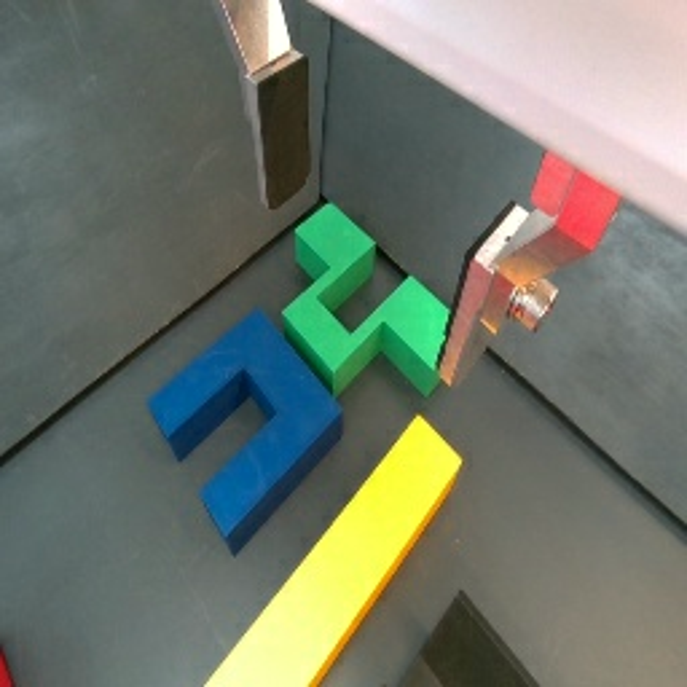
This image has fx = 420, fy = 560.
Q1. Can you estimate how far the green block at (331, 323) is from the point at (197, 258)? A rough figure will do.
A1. 13cm

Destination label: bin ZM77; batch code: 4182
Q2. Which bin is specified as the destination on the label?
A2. The destination specified on the label is bin ZM77.

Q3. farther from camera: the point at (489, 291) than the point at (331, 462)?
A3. no

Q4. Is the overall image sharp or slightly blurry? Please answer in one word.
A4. Blurry

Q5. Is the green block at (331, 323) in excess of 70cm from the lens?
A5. no

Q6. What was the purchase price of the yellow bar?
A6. The photo cannot show that.

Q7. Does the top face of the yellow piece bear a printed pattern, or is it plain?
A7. The top face of the yellow piece is plain, with no printed pattern.

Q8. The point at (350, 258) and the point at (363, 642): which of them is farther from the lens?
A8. the point at (350, 258)

